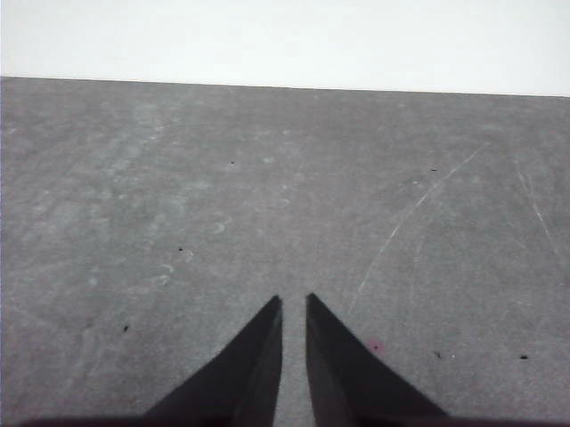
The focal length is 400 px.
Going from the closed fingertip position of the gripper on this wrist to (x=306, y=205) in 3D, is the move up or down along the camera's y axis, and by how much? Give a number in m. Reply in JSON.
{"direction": "up", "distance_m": 0.037}

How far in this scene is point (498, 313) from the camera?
0.914 feet

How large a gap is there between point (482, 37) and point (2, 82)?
797 mm

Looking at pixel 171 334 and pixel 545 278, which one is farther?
pixel 545 278

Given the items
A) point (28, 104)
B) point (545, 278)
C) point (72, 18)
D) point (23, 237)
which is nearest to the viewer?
point (545, 278)

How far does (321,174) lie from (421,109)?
27.7 centimetres

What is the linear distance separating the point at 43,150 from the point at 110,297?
281 mm

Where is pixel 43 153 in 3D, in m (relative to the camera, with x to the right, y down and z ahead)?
(-0.285, -0.068, 0.463)

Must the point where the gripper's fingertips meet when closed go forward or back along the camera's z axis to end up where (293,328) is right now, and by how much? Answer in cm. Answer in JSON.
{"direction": "forward", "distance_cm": 14.0}

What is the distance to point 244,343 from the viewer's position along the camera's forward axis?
9.1 centimetres

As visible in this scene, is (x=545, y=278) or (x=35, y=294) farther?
(x=545, y=278)

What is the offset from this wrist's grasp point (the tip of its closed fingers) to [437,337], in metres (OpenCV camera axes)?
(0.093, 0.051, 0.137)

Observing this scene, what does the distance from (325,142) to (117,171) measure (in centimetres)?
24.8

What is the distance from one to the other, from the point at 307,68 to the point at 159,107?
0.249 m

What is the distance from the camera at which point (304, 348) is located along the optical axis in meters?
0.251

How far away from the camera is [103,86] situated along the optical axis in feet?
2.221

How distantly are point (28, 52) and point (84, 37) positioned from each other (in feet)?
0.351

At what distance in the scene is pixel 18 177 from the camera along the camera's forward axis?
1.363 feet

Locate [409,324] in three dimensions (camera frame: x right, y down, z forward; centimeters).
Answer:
(7.8, 7.5, 26.9)

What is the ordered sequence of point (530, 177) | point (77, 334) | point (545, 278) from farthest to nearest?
1. point (530, 177)
2. point (545, 278)
3. point (77, 334)

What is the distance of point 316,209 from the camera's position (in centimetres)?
38.2

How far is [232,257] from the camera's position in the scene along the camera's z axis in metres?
0.321

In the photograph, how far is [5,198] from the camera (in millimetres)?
381

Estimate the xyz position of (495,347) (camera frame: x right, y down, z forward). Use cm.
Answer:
(12.9, 8.6, 25.5)

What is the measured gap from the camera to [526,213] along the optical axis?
1.270ft

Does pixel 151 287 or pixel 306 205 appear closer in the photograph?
pixel 151 287

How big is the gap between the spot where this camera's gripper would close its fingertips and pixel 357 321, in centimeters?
15.8
